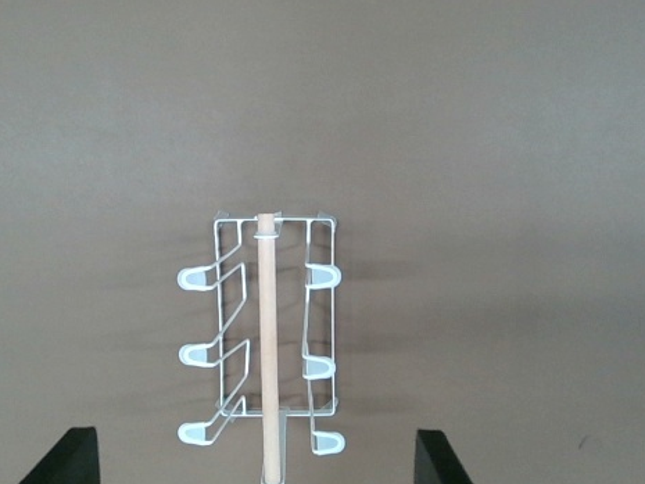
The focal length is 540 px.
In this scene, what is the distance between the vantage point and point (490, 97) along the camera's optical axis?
0.603 m

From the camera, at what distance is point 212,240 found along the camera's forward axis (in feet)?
1.982

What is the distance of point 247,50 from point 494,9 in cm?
26.9

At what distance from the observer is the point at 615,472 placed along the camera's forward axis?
652 millimetres

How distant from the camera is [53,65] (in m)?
0.578

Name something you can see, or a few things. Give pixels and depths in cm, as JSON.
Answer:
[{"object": "cup holder", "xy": [269, 364], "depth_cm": 43.9}]

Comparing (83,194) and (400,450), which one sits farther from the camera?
(400,450)

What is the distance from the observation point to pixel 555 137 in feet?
2.001

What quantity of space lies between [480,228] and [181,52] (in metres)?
0.385

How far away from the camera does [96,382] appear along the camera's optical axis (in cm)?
61.5

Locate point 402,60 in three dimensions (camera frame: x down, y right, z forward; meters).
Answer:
(-0.197, 0.086, 0.595)

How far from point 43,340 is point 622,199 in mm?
681

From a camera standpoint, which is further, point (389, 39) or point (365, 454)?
point (365, 454)

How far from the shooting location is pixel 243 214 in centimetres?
60.3

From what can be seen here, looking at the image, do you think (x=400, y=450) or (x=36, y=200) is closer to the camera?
(x=36, y=200)

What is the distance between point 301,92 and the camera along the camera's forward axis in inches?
23.35

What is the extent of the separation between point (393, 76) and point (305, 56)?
98mm

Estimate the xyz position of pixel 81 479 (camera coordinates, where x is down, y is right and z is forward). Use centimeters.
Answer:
(6.2, -6.3, 13.4)
